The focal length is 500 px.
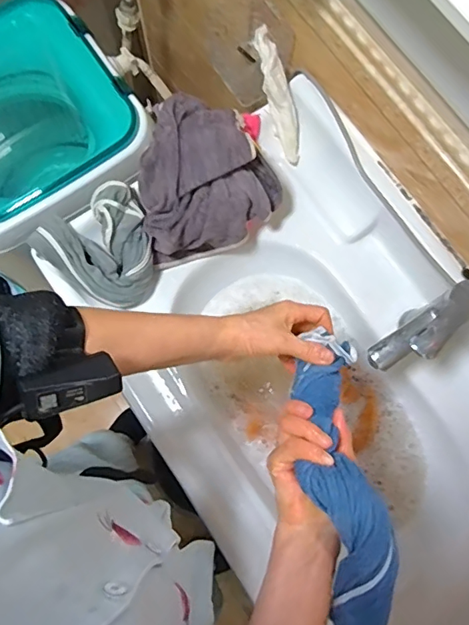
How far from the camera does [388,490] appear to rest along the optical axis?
29.15 inches

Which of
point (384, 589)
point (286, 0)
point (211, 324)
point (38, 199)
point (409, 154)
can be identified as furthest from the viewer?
point (38, 199)

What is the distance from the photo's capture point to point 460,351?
0.744 meters

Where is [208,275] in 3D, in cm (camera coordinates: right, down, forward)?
(-4.0, -5.7, 77.0)

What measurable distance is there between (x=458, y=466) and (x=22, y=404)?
62.8 centimetres

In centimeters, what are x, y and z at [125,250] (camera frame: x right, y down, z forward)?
(-15.3, -8.6, 69.9)

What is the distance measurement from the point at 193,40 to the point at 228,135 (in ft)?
1.814

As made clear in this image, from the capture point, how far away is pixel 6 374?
35.8 centimetres

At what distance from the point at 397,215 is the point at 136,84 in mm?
557

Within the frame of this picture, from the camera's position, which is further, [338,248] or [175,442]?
[338,248]

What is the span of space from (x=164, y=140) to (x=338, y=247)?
30.6cm

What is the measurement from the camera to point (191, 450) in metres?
0.697

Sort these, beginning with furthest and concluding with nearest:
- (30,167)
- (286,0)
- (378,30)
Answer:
(30,167)
(286,0)
(378,30)

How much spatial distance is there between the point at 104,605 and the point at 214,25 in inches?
31.11

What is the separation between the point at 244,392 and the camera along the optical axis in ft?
2.553

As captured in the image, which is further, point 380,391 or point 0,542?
point 380,391

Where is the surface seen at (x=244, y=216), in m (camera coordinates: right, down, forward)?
(0.013, -0.133, 0.693)

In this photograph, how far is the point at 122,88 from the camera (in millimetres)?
863

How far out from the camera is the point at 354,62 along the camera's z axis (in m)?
0.635

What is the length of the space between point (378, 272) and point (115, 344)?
1.564 feet

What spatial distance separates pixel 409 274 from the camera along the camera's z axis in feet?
2.445

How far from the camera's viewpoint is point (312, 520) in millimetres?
420
